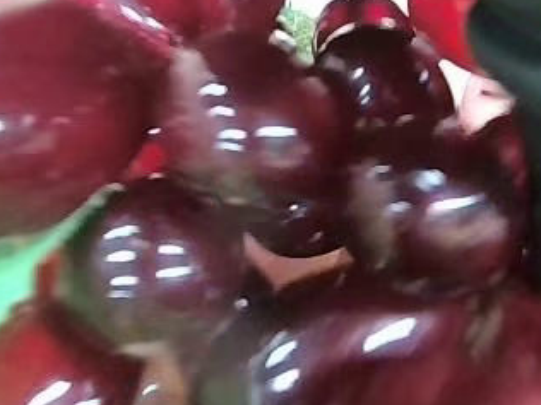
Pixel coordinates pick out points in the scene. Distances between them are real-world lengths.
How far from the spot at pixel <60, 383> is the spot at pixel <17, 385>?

5 millimeters

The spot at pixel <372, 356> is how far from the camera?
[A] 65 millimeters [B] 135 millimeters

A

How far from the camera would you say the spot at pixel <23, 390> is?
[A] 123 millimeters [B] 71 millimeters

B

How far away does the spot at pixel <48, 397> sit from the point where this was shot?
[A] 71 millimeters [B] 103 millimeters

A

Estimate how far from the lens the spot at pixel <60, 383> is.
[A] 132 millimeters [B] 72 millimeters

B

